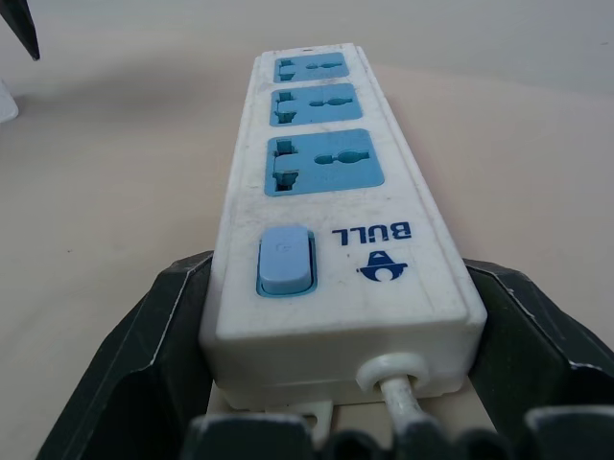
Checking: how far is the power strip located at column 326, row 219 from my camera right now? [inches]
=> 3.5
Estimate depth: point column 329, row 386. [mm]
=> 82
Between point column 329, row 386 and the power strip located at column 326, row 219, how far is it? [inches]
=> 1.5
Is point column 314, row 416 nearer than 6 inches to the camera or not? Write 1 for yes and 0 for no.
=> 1
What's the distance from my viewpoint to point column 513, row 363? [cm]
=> 6.6
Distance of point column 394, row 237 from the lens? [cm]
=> 8.3
